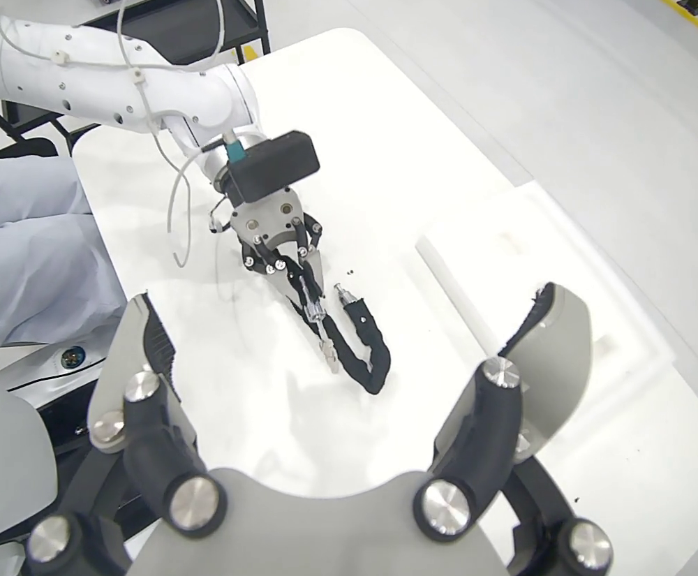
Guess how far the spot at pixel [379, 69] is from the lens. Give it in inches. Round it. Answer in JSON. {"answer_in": 25}
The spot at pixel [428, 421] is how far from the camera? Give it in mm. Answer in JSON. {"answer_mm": 426}
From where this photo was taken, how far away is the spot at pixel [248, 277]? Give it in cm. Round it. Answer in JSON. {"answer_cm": 47}
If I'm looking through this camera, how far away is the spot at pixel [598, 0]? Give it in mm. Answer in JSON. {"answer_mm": 1853}
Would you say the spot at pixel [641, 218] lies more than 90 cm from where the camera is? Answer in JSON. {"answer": true}
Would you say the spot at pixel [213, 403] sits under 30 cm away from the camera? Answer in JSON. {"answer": false}
